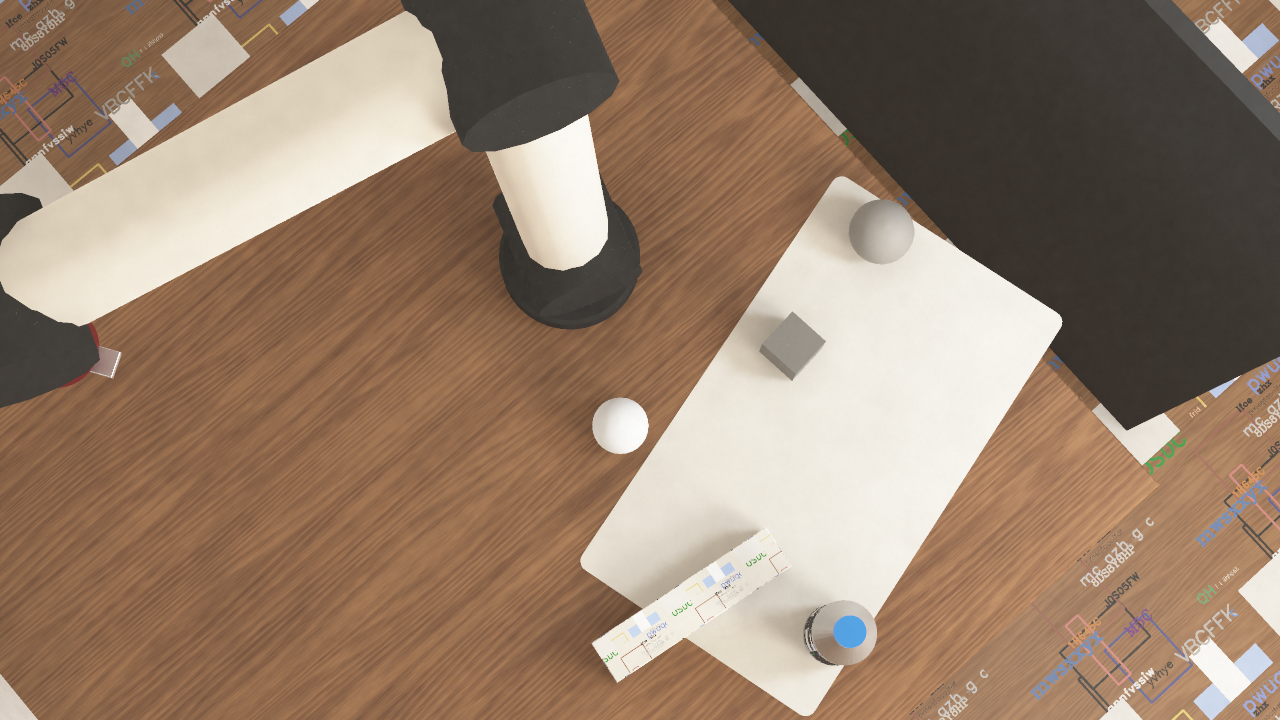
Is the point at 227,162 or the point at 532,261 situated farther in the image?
the point at 532,261

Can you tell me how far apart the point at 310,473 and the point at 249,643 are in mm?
180

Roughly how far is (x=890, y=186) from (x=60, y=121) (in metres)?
1.28

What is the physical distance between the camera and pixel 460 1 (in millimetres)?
1199

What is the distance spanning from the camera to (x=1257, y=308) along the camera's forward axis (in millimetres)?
2164

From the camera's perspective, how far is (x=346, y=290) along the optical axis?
6.491 ft

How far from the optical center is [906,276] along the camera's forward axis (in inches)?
78.12

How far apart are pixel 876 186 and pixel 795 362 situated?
0.22 metres

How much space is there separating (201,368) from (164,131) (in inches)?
10.08

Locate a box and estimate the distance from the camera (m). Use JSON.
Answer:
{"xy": [691, 604], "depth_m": 1.890}

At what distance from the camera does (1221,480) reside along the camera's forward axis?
9.427 ft

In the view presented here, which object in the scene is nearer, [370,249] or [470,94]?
[470,94]

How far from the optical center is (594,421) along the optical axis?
6.294ft

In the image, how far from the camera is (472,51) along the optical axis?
119.7 centimetres

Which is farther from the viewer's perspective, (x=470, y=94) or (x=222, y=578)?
(x=222, y=578)

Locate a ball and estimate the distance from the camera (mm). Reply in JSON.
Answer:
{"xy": [881, 231], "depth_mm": 1924}

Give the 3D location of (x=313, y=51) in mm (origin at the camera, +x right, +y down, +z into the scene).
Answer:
(-345, -326, 2020)

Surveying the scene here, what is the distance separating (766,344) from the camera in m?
1.93

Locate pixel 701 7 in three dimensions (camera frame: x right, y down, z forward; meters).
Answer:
(0.065, -0.374, 2.031)
